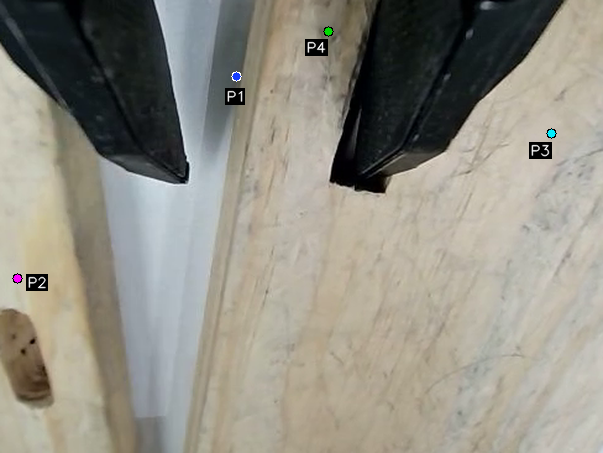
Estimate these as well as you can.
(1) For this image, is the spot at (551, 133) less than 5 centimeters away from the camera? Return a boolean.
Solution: false
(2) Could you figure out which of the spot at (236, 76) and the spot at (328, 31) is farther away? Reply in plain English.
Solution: The spot at (236, 76) is more distant.
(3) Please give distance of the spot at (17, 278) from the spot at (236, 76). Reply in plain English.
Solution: About 8.1 centimeters apart.
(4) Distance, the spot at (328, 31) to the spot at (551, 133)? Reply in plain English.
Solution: About 6.7 centimeters, straight-line.
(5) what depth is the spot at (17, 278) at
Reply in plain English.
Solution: Looks like 9.7 centimeters.
